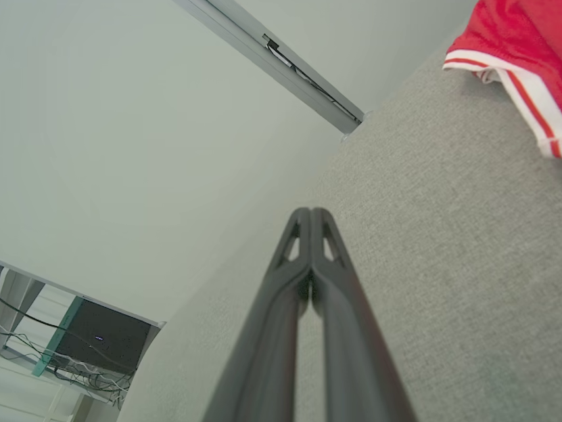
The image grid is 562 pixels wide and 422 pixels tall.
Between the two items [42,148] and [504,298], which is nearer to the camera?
[504,298]

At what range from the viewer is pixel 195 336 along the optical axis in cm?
49.3

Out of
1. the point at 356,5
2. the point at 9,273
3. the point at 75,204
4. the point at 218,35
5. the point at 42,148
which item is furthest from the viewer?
the point at 9,273

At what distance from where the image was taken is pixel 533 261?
0.489ft

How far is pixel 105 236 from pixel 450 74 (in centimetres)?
98.7

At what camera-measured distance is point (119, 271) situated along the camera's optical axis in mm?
1103

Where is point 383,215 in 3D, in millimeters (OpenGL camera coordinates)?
(82, -4, -260)

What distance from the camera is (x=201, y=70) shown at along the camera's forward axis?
0.666m

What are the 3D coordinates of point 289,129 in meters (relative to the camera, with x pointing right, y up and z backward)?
(0.019, 0.180, -0.730)

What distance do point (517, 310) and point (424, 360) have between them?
5.5 centimetres

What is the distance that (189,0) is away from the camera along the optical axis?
0.588 meters

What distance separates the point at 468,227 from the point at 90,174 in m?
0.892

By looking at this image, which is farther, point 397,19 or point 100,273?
point 100,273

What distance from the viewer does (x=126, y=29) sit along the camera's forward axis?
631 mm

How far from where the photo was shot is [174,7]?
59.9 cm

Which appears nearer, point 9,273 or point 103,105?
point 103,105

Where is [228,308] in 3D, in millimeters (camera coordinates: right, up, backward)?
(-65, -124, -436)

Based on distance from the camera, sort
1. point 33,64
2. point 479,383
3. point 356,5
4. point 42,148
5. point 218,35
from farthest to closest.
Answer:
point 42,148 → point 33,64 → point 218,35 → point 356,5 → point 479,383

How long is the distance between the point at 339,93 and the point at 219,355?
1.740 ft

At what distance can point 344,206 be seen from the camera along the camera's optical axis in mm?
318

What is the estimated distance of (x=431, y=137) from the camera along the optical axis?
261mm

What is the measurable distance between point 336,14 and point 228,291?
50.4cm

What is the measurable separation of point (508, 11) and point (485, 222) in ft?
0.447
